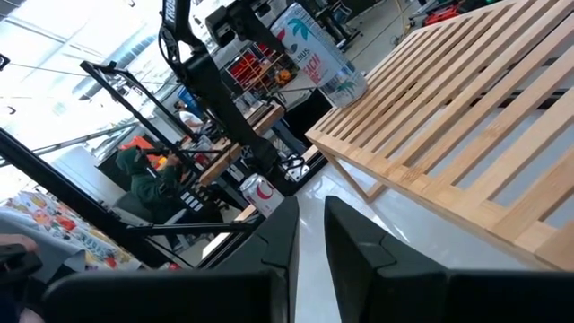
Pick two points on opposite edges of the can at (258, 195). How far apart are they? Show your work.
Real size ≈ 6.3 cm
Opposite edges: (251, 203), (270, 184)
Apparent size = sqrt((270 - 251)^2 + (203 - 184)^2) = 27 px
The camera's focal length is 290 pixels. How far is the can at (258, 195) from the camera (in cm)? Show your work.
Depth = focal length * real size / apparent size = 290 * 6.3 / 27 = 67.7 cm
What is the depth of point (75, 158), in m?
4.105
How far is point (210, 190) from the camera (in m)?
2.561
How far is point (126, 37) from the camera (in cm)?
447.3
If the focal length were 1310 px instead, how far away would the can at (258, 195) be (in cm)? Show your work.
Depth = focal length * real size / apparent size = 1310 * 6.3 / 27 = 305.7 cm
